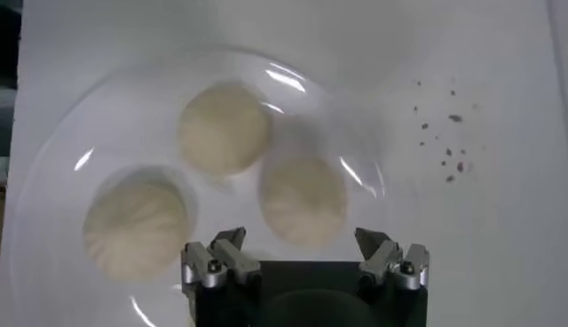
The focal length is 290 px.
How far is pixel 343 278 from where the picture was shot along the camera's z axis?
0.496 ft

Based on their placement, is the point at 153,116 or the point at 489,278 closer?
the point at 153,116

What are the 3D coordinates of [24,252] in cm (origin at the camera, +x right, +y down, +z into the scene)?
(-22.2, 7.4, 24.4)

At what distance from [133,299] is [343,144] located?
237mm

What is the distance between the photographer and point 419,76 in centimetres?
31.1

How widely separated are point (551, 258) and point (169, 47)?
454mm

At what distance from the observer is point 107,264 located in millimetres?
253

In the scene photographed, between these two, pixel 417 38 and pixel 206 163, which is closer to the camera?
pixel 206 163

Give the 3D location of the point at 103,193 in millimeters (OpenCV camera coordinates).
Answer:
(-163, 25, 256)

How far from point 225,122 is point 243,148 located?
30 mm

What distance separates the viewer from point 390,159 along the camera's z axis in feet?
0.98

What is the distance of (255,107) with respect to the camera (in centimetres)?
27.8

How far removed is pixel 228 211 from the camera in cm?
27.2

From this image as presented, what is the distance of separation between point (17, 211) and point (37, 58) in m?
0.14

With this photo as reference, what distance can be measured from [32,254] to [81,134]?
0.357 ft

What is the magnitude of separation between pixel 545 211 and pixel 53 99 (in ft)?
1.68

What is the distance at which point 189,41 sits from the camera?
11.23 inches

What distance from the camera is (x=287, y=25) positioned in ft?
0.98

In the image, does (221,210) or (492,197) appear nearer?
(221,210)

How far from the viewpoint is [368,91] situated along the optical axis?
11.92 inches

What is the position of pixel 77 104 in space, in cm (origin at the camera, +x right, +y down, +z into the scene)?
(-19.4, -5.6, 26.7)
